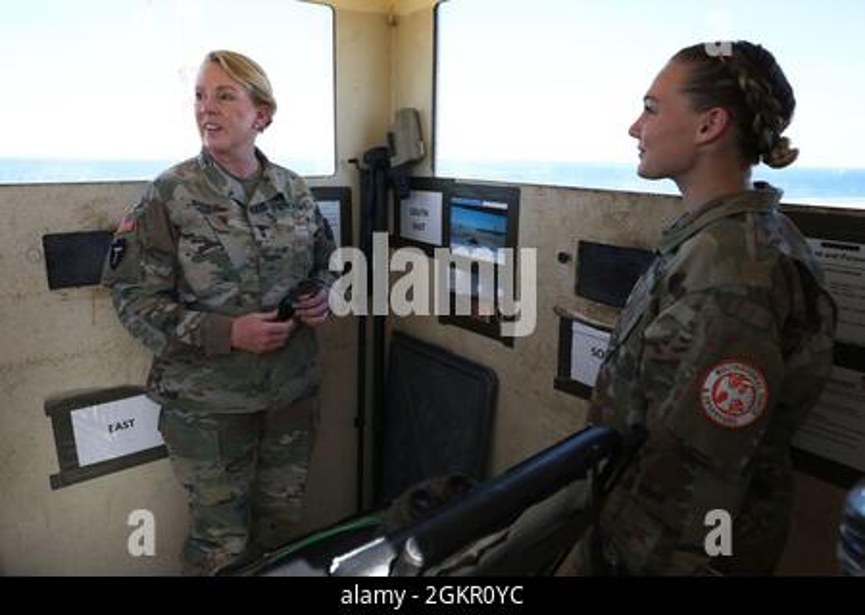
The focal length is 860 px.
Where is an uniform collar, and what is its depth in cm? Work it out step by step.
Pixel: (719, 212)
Endpoints: (658, 248), (777, 189)
Size in pixels = sqrt((777 - 658)^2 + (248 - 189)^2) = 133 px
Actual size ≈ 21.7 cm
Depth = focal length * actual size / size in pixels = 860 * 21.7 / 133 = 140.3 cm
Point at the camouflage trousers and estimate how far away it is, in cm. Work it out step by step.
Pixel: (239, 477)
Endpoints: (204, 573), (268, 410)
Size in pixels = sqrt((268 - 204)^2 + (573 - 410)^2) = 175 px
Actual size ≈ 42.5 cm
Depth = focal length * actual size / size in pixels = 860 * 42.5 / 175 = 208.9 cm
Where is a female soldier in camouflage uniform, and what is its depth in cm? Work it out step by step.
Pixel: (712, 327)
Endpoints: (696, 573), (735, 43)
Size in pixels = sqrt((735 - 696)^2 + (573 - 43)^2) = 531 px
Actual size ≈ 85.3 cm
Depth = focal length * actual size / size in pixels = 860 * 85.3 / 531 = 138.2 cm
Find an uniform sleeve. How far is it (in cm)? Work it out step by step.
Pixel: (708, 406)
Endpoints: (677, 567), (735, 287)
Size in pixels = sqrt((735 - 677)^2 + (567 - 287)^2) = 286 px
Actual size ≈ 43.7 cm
Depth = focal length * actual size / size in pixels = 860 * 43.7 / 286 = 131.4 cm
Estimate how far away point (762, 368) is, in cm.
129.0
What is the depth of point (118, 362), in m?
2.169
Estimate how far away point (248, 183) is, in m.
2.007
